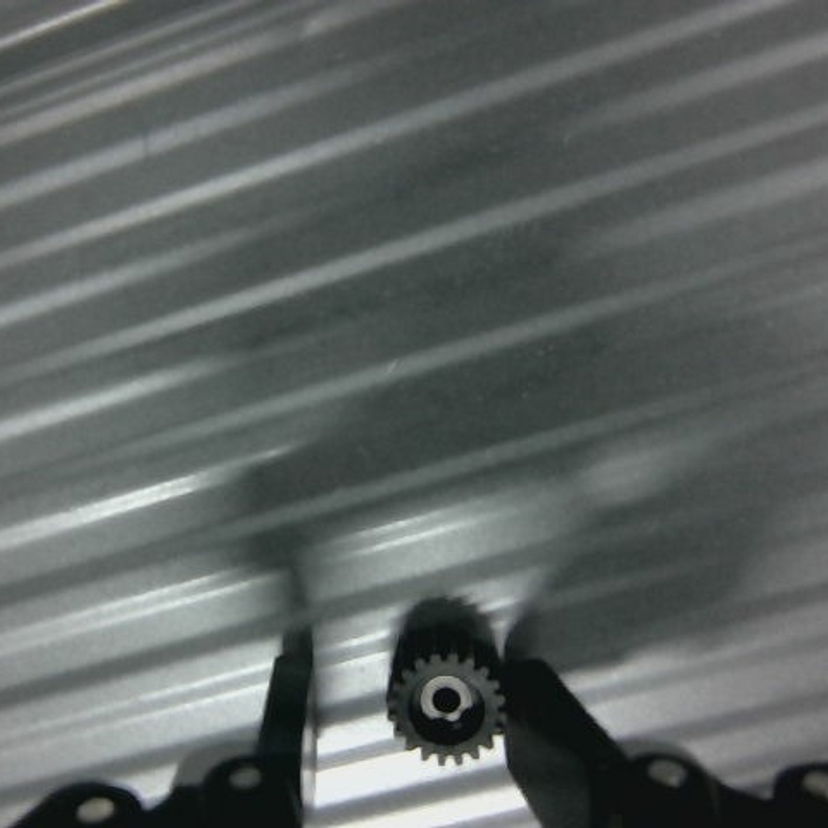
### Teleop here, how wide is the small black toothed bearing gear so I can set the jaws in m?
Roughly 0.019 metres

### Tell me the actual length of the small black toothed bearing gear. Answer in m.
Roughly 0.028 metres

